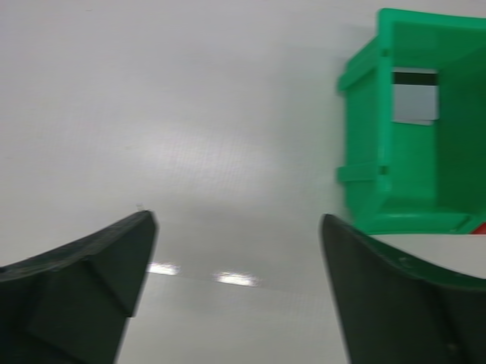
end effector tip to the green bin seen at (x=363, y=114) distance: 17 centimeters.
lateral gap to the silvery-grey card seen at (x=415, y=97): 18 centimeters to the right.
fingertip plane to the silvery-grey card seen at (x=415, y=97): 18 centimeters.
